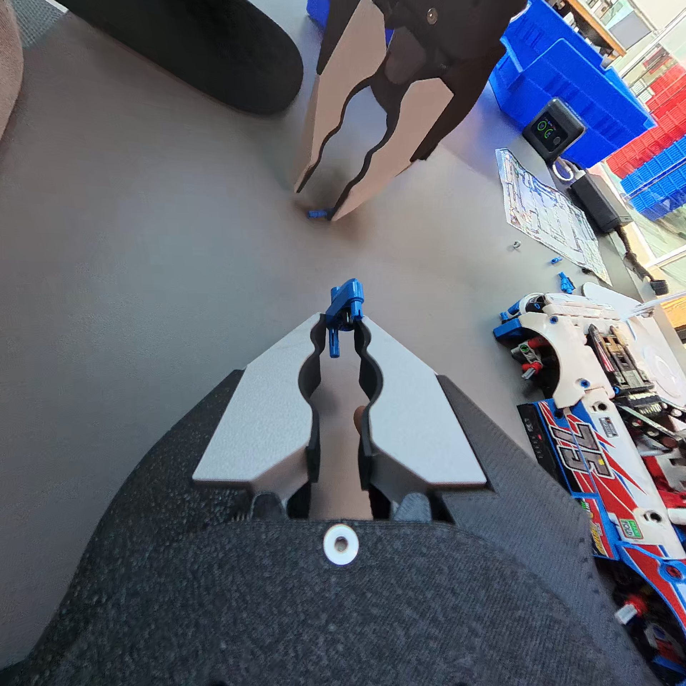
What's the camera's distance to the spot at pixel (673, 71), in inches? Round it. about 132 inches
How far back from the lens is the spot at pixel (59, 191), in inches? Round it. about 6 inches
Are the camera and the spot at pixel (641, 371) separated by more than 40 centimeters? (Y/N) N
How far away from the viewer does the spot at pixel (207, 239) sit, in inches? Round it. about 7 inches
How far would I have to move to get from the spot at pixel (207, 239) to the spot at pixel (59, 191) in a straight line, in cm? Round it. about 7 centimeters
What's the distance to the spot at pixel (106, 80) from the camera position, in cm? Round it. about 18 centimeters
